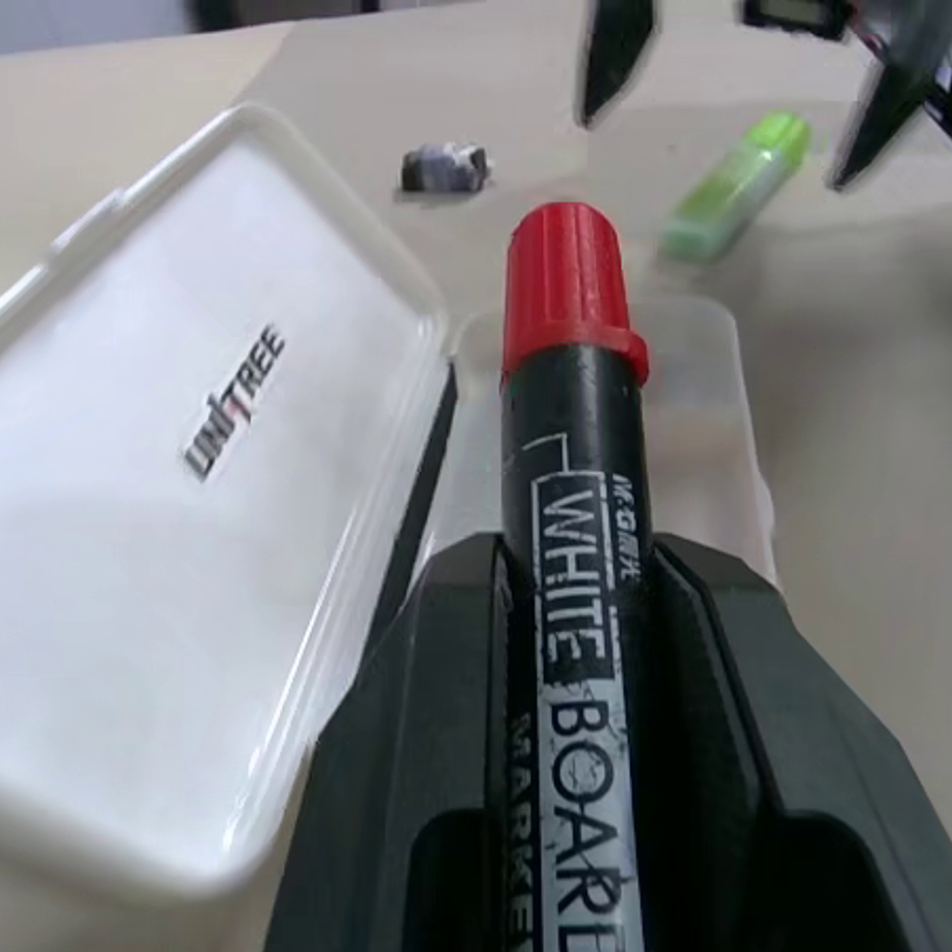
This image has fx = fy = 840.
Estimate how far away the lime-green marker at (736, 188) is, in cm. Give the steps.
Actual span ≈ 2.4 cm
Opposite edges: (715, 169), (760, 210)
Apparent span = √((760 − 715)² + (210 − 169)²) = 61 px
Depth = focal length × actual span ÷ apparent span = 840 × 2.4 ÷ 61 = 33.0 cm
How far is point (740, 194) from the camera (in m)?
0.323
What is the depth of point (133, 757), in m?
0.133
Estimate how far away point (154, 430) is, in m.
0.164
